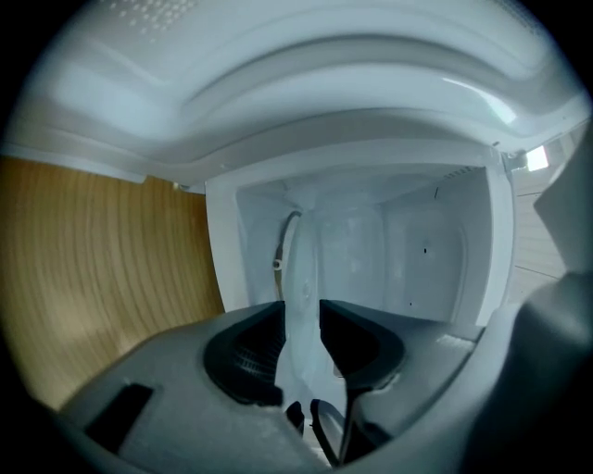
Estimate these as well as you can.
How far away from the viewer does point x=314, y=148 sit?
6.5 centimetres

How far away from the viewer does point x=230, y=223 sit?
9.5 centimetres

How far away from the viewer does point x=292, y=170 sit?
7.5 centimetres

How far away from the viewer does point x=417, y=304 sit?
19.7 centimetres

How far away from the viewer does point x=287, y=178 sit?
8.1 centimetres

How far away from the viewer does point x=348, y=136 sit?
5.4 centimetres

